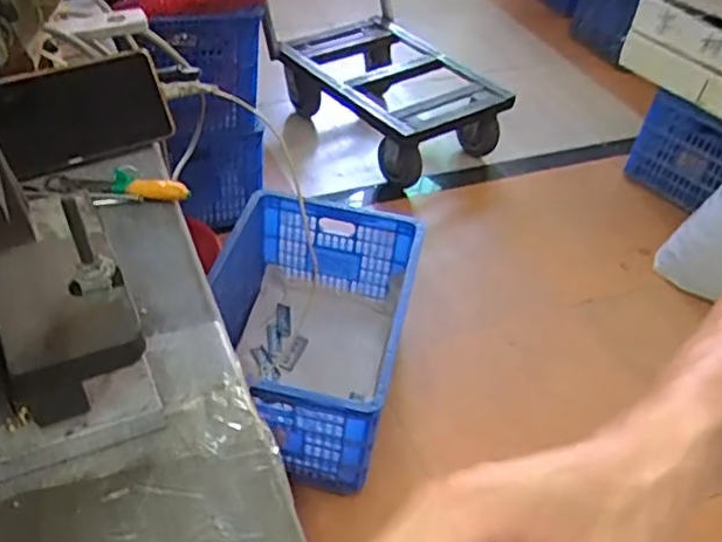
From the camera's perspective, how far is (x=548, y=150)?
2.35 m

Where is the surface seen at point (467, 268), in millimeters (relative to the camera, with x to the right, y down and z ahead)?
(266, -2, 1745)

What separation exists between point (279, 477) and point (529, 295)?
144.1 cm

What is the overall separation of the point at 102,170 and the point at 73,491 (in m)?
0.31

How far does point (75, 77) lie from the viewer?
58.3 cm

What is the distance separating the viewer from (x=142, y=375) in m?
0.39

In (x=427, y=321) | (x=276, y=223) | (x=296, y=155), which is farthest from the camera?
(x=296, y=155)

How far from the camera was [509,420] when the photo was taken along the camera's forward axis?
173.6 cm

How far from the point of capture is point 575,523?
23.0 cm

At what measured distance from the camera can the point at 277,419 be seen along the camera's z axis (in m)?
1.09

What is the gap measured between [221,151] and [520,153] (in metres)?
1.05

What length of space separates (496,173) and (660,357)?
84.9 cm

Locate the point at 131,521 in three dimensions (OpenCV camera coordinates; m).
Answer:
(-0.122, 0.133, 0.344)

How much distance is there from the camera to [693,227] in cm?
174.2

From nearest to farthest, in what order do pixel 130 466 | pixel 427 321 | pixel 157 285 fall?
1. pixel 130 466
2. pixel 157 285
3. pixel 427 321

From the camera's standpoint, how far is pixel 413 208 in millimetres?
1928

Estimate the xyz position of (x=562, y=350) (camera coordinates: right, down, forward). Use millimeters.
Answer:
(492, 199, 1694)

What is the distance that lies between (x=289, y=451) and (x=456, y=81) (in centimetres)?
155.1

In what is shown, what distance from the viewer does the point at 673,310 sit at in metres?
1.77

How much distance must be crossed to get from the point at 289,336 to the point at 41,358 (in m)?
1.17

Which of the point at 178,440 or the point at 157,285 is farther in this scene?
the point at 157,285

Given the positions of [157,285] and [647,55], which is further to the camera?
[647,55]

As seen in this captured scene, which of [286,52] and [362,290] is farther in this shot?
[286,52]
